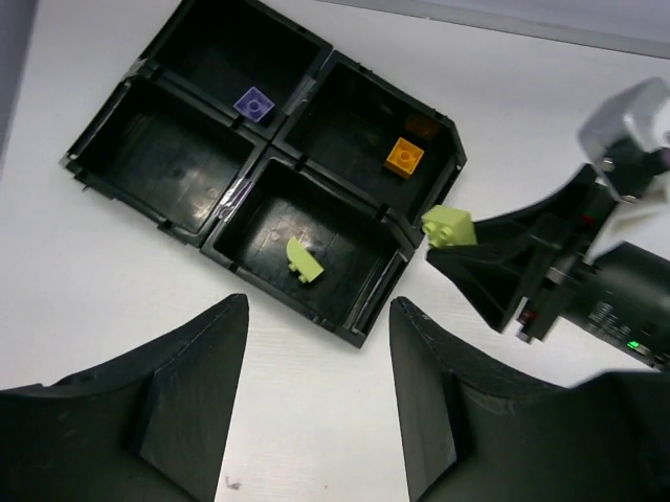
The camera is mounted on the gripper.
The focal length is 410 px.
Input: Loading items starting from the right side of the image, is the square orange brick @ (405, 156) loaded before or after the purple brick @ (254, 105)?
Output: Before
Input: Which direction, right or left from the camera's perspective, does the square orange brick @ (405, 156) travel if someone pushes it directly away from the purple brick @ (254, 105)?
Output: Right
